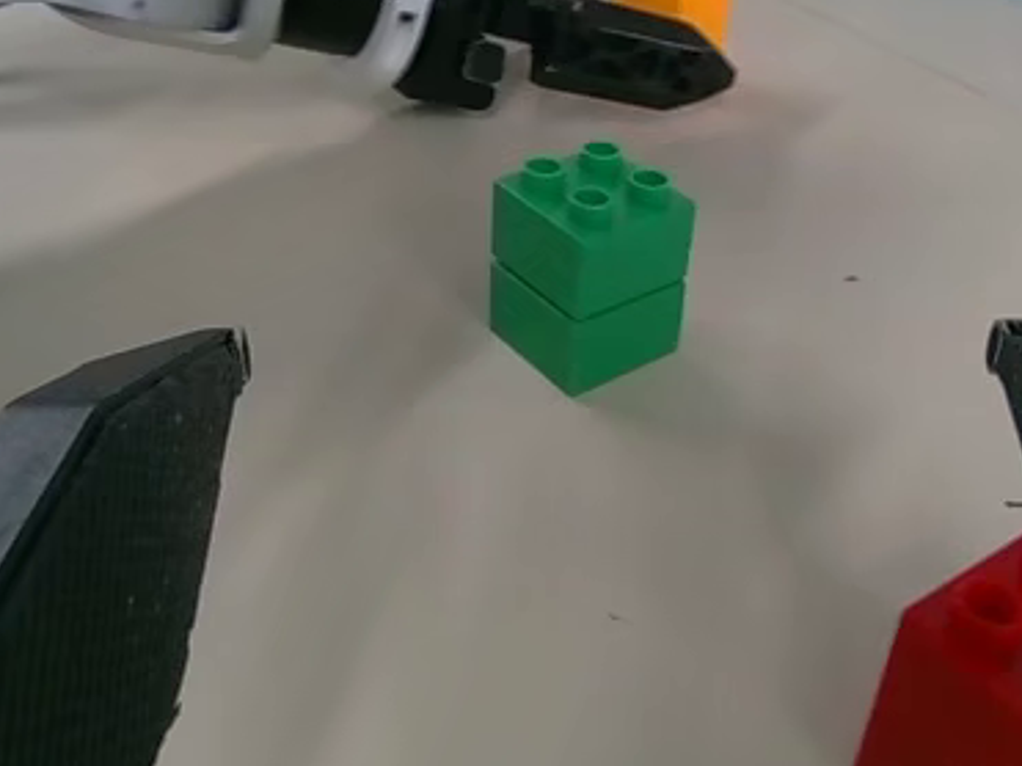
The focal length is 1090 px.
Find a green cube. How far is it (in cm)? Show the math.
Location: (593, 227)
Edge pixels: (493, 255), (693, 203)
Size in the image = √((693 − 493)² + (255 − 203)²) = 207 px
Actual size ≈ 4.6 cm
Distance from the camera = focal length × actual size / size in the image = 1090 × 4.6 / 207 = 24.2 cm
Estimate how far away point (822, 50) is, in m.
0.431
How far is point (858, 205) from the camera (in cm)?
31.9
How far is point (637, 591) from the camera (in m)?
0.192
